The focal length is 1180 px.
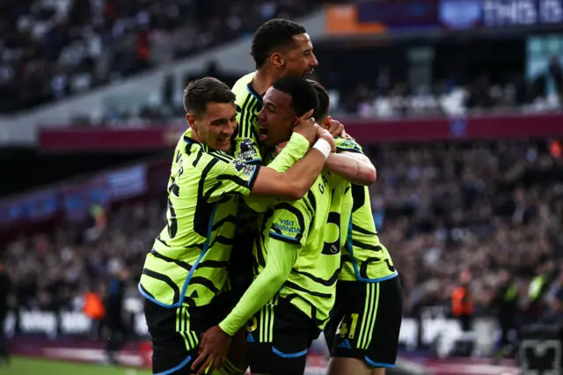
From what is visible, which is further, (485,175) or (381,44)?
(381,44)

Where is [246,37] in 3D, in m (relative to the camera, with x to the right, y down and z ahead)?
(-0.96, -4.16, 32.84)

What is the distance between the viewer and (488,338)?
2038 centimetres

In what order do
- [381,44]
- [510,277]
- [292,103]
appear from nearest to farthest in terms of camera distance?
[292,103]
[510,277]
[381,44]

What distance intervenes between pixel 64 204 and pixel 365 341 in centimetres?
2615

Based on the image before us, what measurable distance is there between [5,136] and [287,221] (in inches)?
1115

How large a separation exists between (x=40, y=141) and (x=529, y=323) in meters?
17.8

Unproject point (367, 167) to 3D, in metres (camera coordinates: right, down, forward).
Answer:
(0.47, -0.11, 6.48)

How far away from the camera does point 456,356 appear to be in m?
20.7

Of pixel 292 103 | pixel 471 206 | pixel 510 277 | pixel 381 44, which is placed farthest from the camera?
pixel 381 44

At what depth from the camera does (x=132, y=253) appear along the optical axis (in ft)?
87.0

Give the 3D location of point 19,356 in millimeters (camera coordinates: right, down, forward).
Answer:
(-4901, 3171, 22172)

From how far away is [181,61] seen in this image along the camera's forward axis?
1308 inches

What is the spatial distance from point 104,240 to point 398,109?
7715 mm

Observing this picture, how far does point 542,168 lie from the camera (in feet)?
84.1

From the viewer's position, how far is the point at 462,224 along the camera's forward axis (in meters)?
24.3

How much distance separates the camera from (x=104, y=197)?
1233 inches

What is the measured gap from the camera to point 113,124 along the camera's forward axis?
103ft

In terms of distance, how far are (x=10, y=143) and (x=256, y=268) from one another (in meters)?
28.1

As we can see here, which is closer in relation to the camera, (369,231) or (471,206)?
(369,231)

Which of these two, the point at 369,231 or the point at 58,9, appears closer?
the point at 369,231

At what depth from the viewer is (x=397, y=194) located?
2567 centimetres

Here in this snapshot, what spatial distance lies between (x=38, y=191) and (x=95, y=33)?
16.2ft
